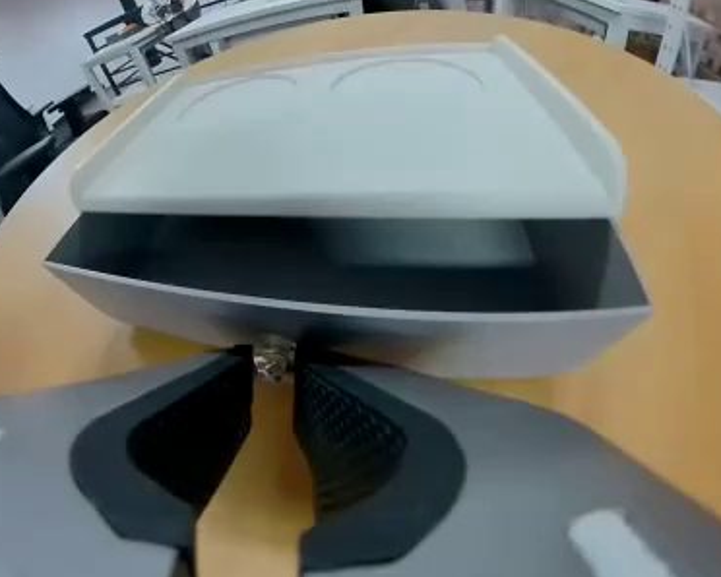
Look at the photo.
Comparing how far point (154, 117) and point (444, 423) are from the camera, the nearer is point (444, 423).
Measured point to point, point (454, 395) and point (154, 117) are 23 cm apart.
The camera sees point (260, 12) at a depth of 72 cm.
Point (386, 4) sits 88 cm from the camera.
